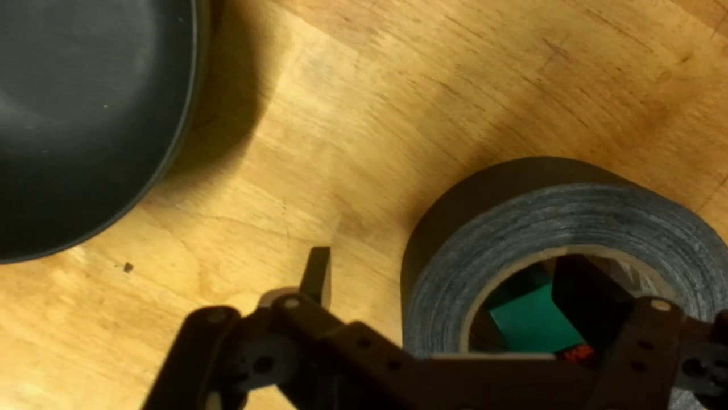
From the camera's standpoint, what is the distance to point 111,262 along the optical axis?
0.220 meters

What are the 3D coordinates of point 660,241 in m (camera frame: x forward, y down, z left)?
(0.147, 0.012, -0.104)

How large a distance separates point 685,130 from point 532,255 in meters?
0.097

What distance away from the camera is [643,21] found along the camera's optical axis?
16.9 cm

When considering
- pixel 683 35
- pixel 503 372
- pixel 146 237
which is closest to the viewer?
pixel 503 372

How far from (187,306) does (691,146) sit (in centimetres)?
25.5

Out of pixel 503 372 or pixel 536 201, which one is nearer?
pixel 503 372

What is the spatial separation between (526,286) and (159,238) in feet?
0.592

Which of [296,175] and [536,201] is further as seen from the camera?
[296,175]

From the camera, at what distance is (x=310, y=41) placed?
0.589 ft

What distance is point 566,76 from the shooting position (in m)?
0.177

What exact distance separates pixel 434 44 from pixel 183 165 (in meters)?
0.129

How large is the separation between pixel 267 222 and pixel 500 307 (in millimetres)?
117

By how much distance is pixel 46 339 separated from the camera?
239mm

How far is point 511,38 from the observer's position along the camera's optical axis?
17.4cm

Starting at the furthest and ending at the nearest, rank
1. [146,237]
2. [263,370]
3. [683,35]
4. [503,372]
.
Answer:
[146,237], [683,35], [263,370], [503,372]

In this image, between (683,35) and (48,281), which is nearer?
(683,35)

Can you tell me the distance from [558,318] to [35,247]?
0.687ft

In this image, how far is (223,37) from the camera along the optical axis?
0.594 ft

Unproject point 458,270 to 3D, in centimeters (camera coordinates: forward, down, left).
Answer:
(15.6, 2.4, -3.4)

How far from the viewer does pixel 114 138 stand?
18.8 cm

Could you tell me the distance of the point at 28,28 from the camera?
0.181 metres

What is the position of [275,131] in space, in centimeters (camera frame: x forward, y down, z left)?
(19.2, -3.5, 4.2)
